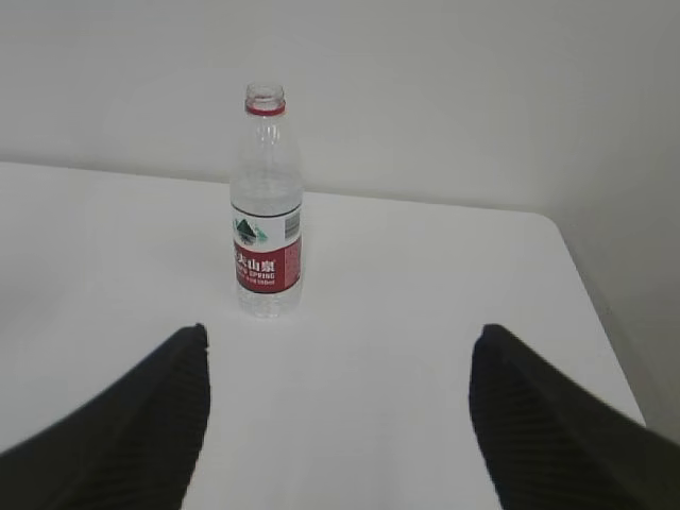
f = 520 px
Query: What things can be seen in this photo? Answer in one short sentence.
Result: A clear plastic bottle with a red and white label stands on a white table by a pale wall, with two dark gripper fingers in front.
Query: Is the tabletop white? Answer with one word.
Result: Yes
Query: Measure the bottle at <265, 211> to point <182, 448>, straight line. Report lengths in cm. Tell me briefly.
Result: Around 34.8 centimeters, point to point.
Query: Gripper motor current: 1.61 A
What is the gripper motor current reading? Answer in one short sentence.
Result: The gripper motor current is 1.61 A.
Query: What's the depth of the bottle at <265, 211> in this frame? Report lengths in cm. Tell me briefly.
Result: Looks like 43.9 centimeters.
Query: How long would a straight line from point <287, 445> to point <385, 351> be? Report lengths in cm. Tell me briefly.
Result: I get 13.1 centimeters.
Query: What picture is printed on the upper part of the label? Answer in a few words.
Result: A green mountain
